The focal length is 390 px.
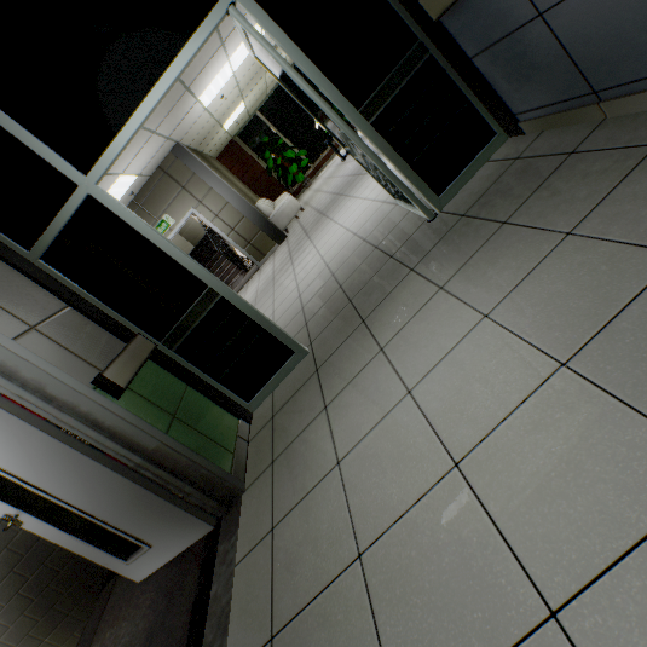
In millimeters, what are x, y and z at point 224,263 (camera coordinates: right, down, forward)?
(-3158, -1966, 12227)

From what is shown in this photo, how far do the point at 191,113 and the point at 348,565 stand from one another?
29.2 feet

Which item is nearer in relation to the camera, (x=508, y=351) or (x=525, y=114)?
(x=508, y=351)

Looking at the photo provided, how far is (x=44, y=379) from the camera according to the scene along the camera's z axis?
213 cm

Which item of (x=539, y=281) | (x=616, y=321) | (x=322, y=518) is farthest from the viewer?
(x=322, y=518)

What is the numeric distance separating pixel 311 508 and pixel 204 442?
1.09 meters

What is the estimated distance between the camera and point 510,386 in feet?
4.66

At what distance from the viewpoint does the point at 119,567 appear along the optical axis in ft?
9.36

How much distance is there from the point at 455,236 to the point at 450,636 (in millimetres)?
2070

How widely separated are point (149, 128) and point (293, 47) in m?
5.35

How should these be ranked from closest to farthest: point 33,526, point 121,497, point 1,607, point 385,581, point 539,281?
point 385,581 < point 539,281 < point 121,497 < point 33,526 < point 1,607

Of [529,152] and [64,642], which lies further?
[64,642]

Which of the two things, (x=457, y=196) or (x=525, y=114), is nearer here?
(x=525, y=114)

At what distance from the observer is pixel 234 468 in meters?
2.66

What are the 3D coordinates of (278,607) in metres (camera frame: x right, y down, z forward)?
(-0.18, 1.15, 1.66)

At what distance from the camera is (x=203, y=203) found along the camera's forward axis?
9.16 meters

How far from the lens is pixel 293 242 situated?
8.21 metres

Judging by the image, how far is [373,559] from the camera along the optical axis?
1.43 metres

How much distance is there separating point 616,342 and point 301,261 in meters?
5.12

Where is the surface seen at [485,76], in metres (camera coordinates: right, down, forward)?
(1.08, -1.65, 2.48)

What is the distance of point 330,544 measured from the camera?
1.65 metres

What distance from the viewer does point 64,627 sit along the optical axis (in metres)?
3.83

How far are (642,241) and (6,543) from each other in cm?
487
